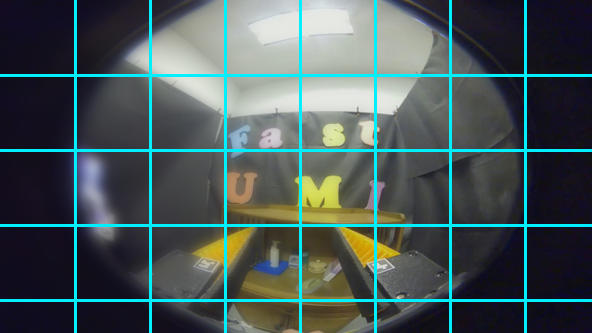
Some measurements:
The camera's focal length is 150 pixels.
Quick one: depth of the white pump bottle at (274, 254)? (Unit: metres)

0.613m.

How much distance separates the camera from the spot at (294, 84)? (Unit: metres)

2.203m.

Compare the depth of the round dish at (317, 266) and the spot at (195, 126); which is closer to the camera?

The round dish at (317, 266).

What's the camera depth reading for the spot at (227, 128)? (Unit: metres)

1.470m.

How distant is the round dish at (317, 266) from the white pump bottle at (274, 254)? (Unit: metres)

0.224m.

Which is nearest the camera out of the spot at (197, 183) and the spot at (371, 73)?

The spot at (197, 183).

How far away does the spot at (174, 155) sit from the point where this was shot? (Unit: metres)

0.870m.

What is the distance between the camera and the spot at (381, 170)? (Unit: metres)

1.061m.

